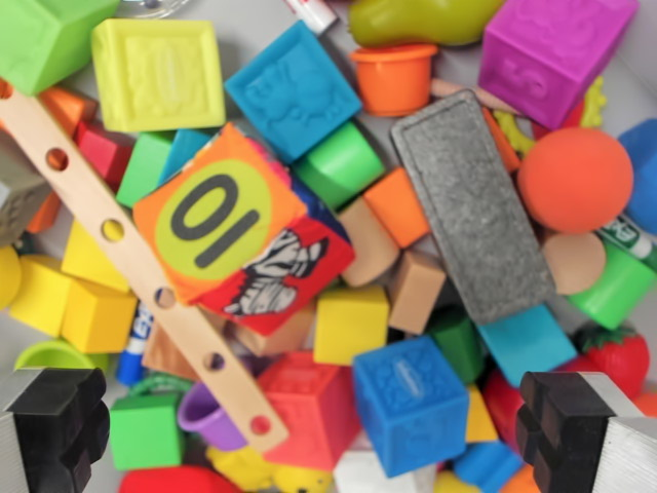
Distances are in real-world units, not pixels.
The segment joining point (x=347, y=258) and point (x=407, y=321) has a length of 6.9 centimetres.
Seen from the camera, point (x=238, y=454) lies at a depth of 36.1 centimetres.
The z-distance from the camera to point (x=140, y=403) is 36.9 centimetres.
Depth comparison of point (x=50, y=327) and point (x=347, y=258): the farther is point (x=50, y=327).
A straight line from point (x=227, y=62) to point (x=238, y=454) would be 26.1 centimetres long.
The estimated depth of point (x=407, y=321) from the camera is 33.2 centimetres.
